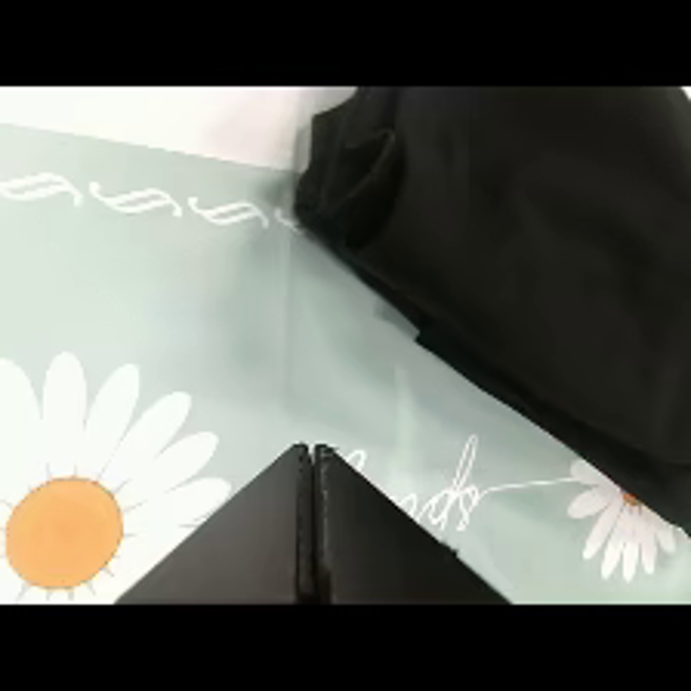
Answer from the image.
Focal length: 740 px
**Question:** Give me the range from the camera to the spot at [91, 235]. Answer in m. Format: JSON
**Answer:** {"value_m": 0.247}

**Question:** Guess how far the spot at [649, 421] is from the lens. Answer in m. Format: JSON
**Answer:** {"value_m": 0.375}

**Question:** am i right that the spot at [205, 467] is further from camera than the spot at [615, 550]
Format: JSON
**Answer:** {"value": false}

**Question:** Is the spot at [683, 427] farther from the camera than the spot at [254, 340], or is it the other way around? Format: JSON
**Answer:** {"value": "spot at [683, 427]"}

